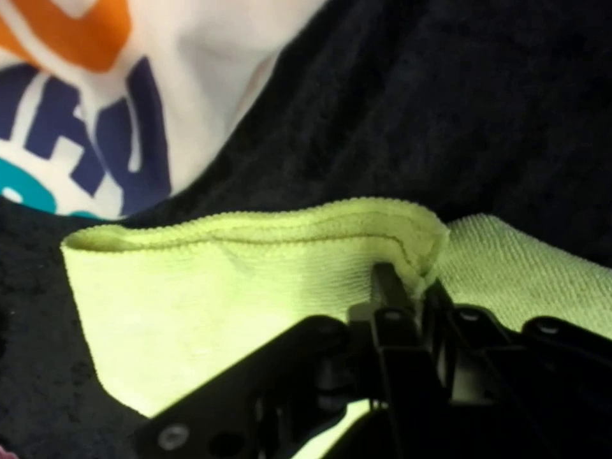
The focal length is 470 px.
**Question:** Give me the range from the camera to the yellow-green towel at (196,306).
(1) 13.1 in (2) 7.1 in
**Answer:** 2

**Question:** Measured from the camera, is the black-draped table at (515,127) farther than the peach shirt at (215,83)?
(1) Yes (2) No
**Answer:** 1

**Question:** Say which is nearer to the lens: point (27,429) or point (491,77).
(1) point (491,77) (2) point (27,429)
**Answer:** 1

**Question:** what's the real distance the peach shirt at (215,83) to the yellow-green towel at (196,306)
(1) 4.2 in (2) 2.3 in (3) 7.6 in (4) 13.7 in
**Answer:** 1

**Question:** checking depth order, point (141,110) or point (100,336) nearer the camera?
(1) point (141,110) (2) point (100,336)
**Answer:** 1

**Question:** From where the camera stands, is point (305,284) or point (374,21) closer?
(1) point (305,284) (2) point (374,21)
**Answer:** 2

